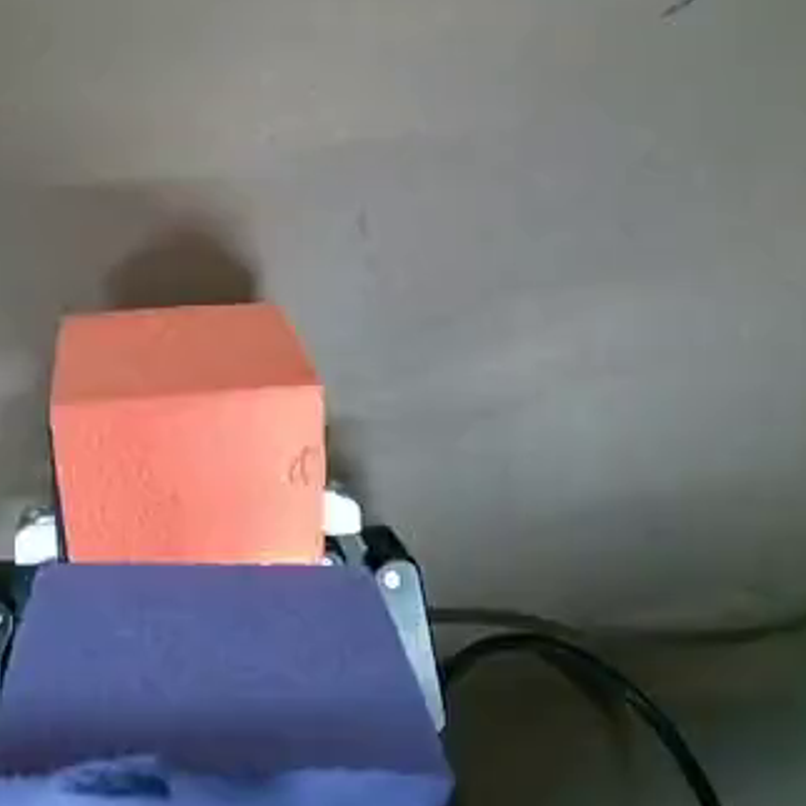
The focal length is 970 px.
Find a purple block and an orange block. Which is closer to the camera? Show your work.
Purple block: pixel (201, 774), depth ≈ 11.8 cm
Orange block: pixel (181, 441), depth ≈ 19.6 cm
Compare the depths: 11.8 < 19.6
Answer: purple block
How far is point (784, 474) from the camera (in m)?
0.33
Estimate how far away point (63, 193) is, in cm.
26.3
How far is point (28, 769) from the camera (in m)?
0.12
